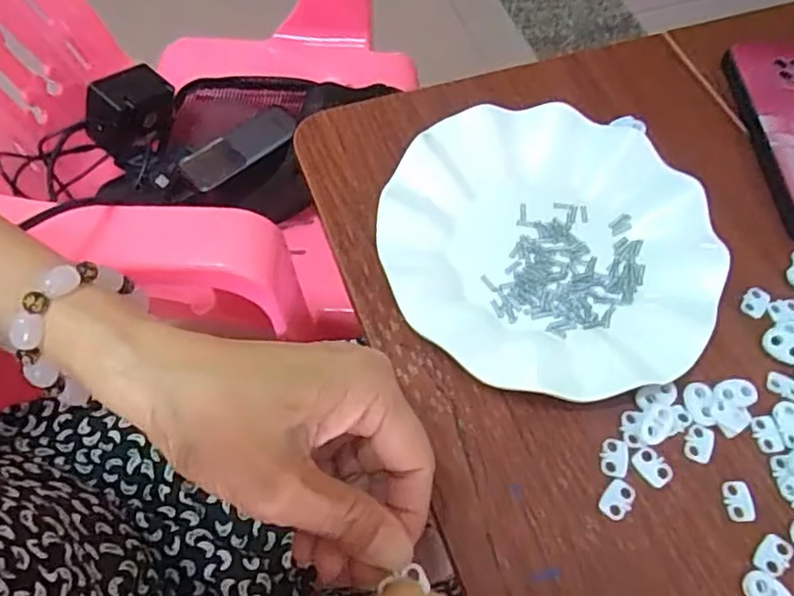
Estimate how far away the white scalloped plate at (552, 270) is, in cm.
35.9
